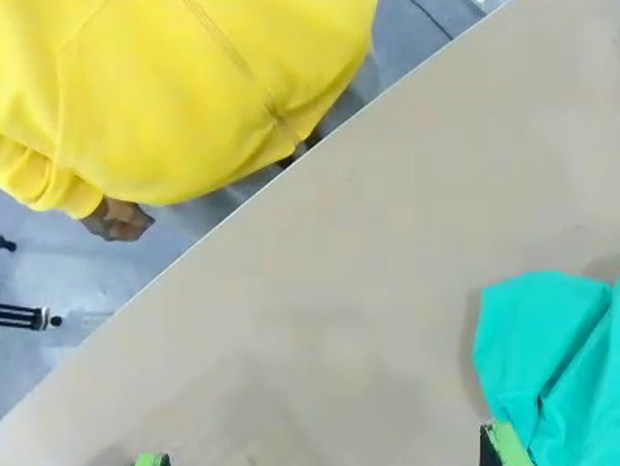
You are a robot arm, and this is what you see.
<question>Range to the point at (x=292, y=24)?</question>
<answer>0.485 m.</answer>
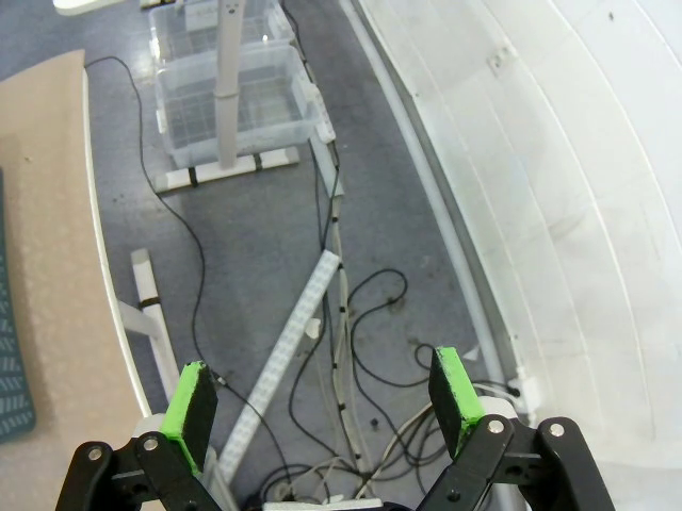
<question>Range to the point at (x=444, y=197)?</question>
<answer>1.396 m.</answer>
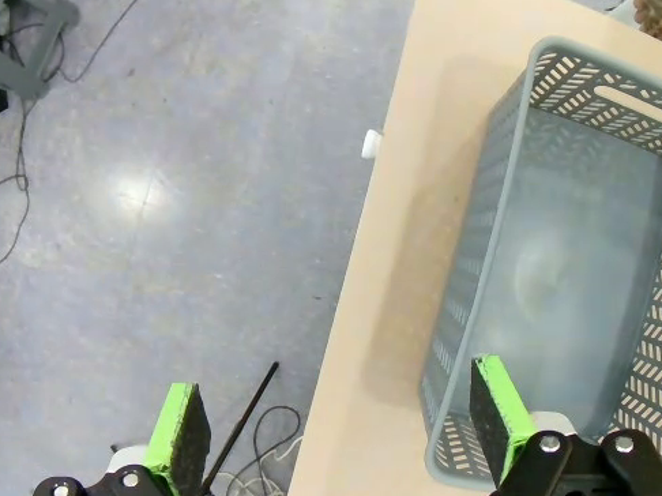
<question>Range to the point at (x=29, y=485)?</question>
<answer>1.364 m.</answer>
